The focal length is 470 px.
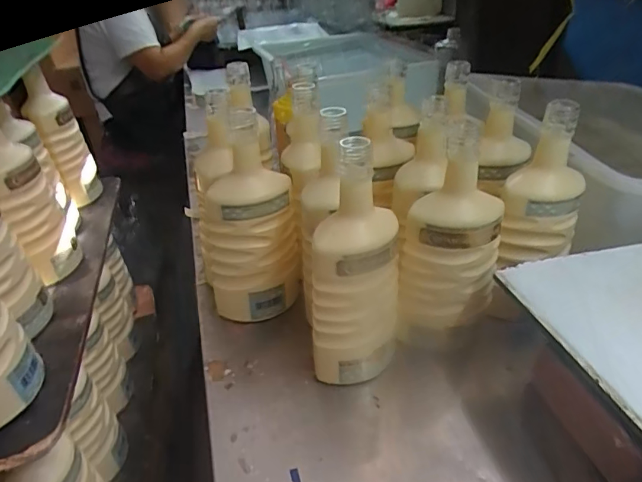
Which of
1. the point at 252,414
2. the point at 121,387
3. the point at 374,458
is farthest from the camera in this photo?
the point at 121,387

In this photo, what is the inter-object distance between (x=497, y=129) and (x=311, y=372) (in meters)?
0.36

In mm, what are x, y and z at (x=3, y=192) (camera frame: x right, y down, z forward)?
(-353, -54, 526)

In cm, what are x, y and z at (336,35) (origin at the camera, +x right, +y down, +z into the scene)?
(3.2, -40.6, 93.5)

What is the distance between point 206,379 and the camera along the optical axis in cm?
52.0

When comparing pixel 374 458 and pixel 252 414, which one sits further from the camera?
pixel 252 414

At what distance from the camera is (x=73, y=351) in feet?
1.73

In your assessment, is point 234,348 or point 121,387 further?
point 121,387

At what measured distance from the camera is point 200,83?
1176 millimetres

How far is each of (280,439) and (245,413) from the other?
4.8 centimetres

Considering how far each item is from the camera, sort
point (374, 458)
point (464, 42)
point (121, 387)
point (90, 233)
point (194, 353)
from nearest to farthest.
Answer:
point (374, 458)
point (90, 233)
point (121, 387)
point (464, 42)
point (194, 353)

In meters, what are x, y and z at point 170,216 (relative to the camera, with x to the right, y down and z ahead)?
(-0.448, -0.073, 1.407)

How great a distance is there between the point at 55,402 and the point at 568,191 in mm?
584

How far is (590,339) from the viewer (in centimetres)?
39.0

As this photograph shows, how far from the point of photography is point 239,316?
58.7cm

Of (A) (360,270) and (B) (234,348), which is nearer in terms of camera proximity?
(A) (360,270)

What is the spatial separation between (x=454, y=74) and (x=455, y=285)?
32.7 centimetres

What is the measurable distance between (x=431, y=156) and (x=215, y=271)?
0.928 ft

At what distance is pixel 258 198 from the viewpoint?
50.4 cm

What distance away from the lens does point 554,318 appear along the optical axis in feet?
1.35

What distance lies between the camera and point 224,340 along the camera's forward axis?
0.56 m

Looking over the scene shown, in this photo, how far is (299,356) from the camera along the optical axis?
54.8cm

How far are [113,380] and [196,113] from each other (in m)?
0.60
